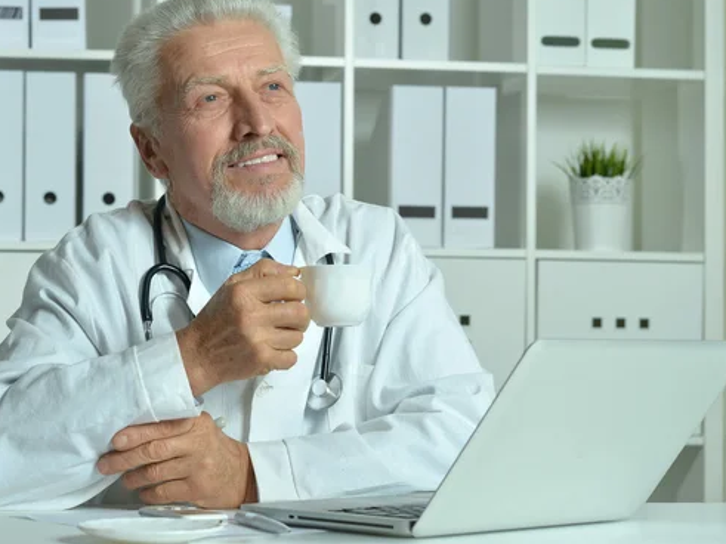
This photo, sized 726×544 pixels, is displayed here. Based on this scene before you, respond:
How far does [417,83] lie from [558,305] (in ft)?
2.18

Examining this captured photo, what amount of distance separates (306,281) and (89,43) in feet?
6.65

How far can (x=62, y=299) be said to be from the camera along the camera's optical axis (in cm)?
172

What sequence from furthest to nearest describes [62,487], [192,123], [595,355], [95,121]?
[95,121]
[192,123]
[62,487]
[595,355]

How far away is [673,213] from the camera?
11.5ft

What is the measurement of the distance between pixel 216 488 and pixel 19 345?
1.11 ft

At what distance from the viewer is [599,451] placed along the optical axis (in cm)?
120

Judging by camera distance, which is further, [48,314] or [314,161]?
[314,161]

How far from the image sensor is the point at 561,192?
3552mm

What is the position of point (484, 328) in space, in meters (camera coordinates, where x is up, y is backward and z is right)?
(-0.13, -3.14, 0.29)

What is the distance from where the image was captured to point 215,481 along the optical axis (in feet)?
4.78

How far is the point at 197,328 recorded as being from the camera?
1.48 m

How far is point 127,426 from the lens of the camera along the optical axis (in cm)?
145

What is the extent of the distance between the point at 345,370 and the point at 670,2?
2.17m

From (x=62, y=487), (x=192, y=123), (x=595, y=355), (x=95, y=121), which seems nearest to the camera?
(x=595, y=355)

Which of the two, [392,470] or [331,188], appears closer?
[392,470]

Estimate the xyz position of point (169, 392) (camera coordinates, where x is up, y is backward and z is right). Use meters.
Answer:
(-0.13, -1.43, -0.21)

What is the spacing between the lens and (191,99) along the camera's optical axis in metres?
1.89

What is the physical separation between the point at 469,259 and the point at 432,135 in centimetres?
30

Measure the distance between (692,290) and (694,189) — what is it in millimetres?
271

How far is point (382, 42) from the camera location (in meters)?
3.14

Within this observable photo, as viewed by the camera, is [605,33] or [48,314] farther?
[605,33]

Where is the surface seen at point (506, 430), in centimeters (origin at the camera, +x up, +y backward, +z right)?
(-13, -109, 12)
